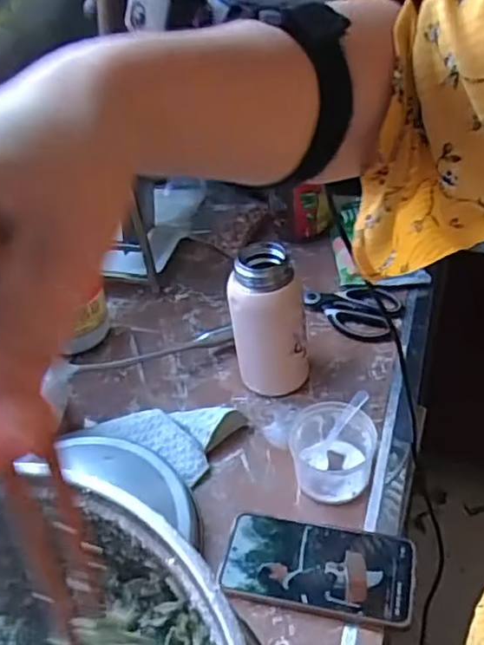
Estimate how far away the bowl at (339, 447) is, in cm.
60.0
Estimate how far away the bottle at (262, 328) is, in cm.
66.8
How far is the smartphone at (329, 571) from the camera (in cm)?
54.3
